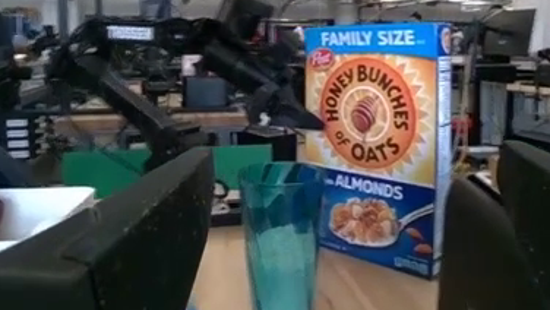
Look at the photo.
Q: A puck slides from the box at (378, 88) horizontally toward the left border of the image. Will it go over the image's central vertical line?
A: yes
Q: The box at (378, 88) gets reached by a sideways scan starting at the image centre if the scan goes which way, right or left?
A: right
